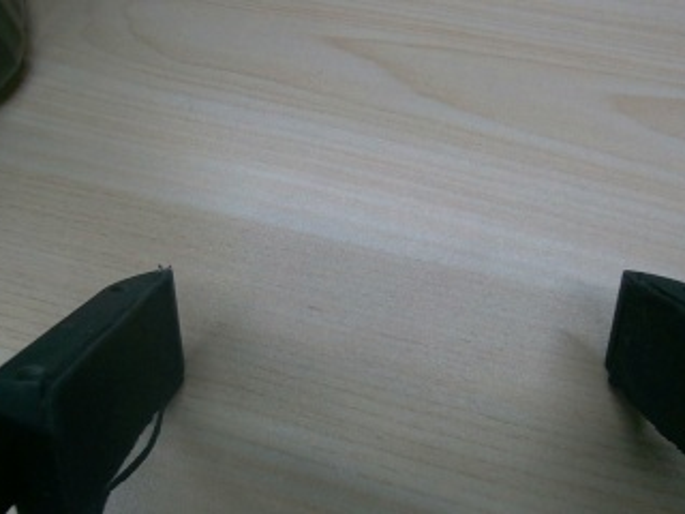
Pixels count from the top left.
As far as I can tell, the spot at column 191, row 221 is 0.121 meters from the camera.
The spot at column 420, row 155 appears at a camera distance of 0.131 meters.
The photo places the spot at column 191, row 330 at a depth of 0.107 meters.
As far as I can tell, the spot at column 266, row 112 is 0.139 meters from the camera.
